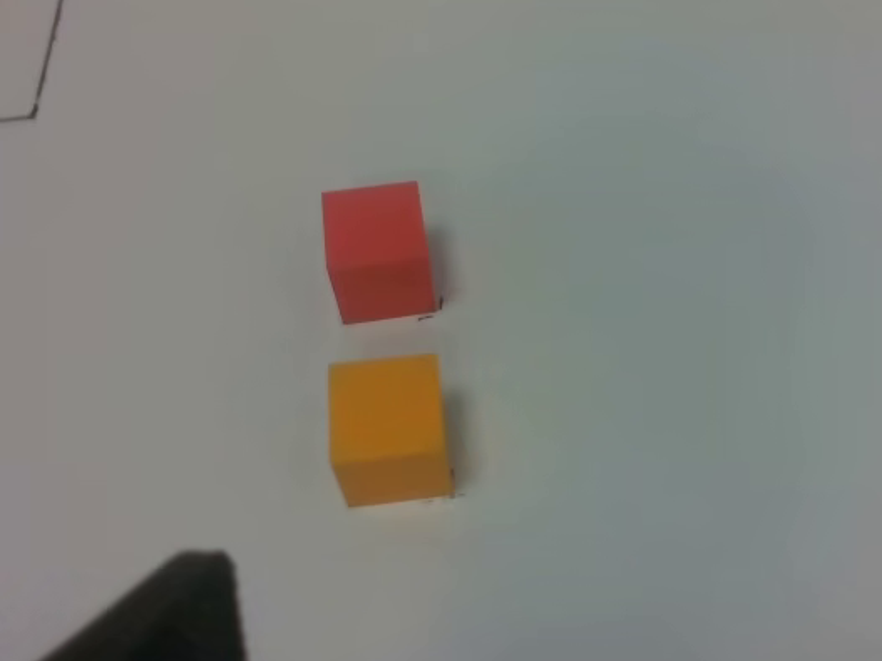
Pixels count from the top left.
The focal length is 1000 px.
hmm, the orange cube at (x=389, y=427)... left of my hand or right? That's left.
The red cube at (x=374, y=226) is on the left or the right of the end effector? Left, that's it.
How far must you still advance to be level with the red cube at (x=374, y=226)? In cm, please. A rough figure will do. Approx. 29 cm.
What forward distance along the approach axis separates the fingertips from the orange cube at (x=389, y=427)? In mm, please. About 216 mm, forward only.
